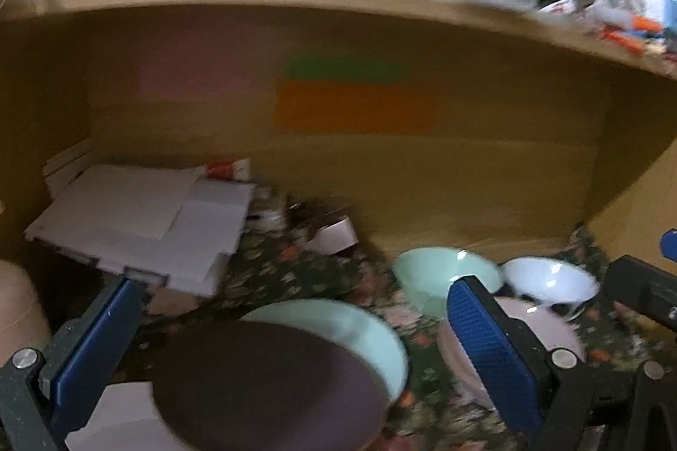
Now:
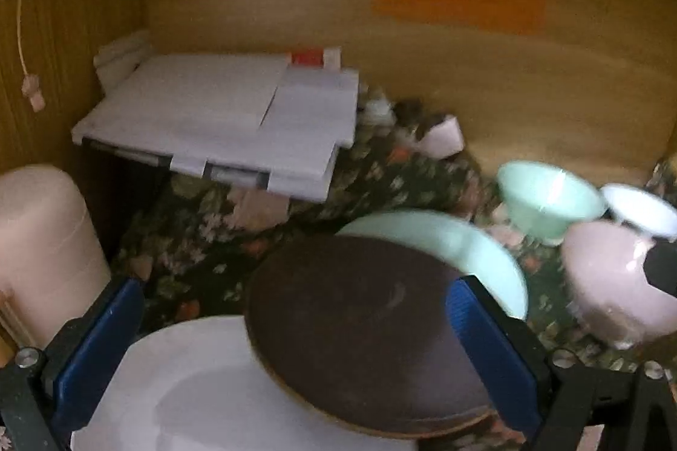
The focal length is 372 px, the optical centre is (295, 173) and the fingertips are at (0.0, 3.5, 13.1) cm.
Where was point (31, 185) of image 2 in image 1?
out of view
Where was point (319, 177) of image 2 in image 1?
[200, 281]
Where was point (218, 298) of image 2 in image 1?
[141, 368]
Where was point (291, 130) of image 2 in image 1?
[188, 241]
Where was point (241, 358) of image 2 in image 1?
[146, 416]
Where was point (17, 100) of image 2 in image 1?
out of view
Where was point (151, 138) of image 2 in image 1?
[84, 242]
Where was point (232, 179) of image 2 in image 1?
[143, 279]
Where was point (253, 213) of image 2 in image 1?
[168, 302]
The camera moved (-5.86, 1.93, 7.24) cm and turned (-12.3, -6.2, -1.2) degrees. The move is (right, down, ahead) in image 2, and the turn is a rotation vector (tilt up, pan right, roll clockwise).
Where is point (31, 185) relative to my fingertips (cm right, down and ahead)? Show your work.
Match in image 1: out of view, so can't triangulate
Depth by eye ≈ 17.7 cm
Right of the camera ≈ -15.4 cm
Down from the camera ≈ 0.7 cm
Offset = (right, down, depth) − fingertips = (-15.4, 0.7, 17.7) − (0.0, 3.5, 13.1) = (-15.4, -2.8, 4.6) cm
Is that point where the fingertips would close? no
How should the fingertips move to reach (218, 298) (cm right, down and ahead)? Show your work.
Match in image 1: (141, 368)
Lens distortion: too large to triangulate
Depth by eye ≈ 28.5 cm
Right of the camera ≈ -6.2 cm
Down from the camera ≈ 10.2 cm
Offset = (right, down, depth) − fingertips = (-6.2, 10.2, 28.5) − (0.0, 3.5, 13.1) = (-6.2, 6.7, 15.4) cm
Is that point where the fingertips would close? no
